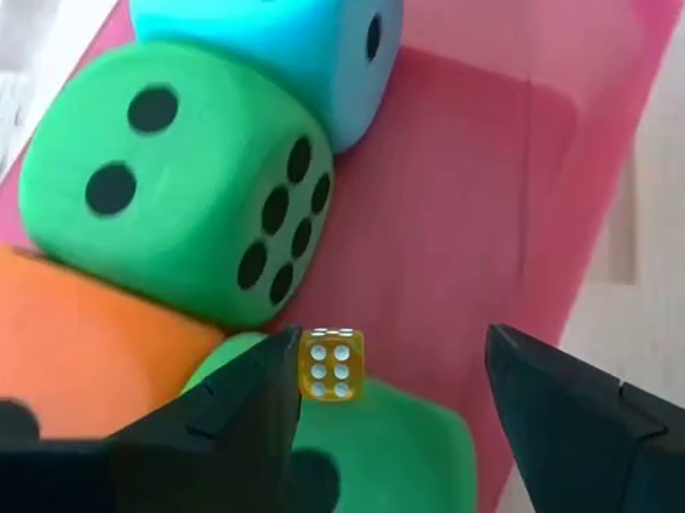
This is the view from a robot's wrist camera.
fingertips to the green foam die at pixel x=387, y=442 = 23 mm.
